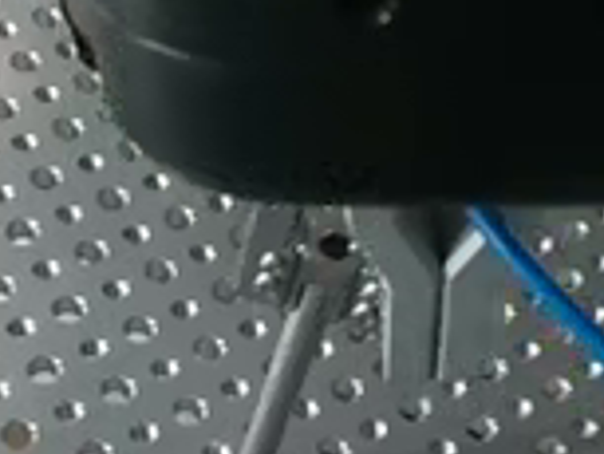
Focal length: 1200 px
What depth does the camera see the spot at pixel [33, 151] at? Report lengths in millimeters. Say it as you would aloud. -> Three hundred sixty-one millimetres
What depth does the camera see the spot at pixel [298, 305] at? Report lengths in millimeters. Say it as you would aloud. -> Two hundred twenty-six millimetres
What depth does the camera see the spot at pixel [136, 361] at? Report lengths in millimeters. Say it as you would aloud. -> Three hundred twenty-seven millimetres
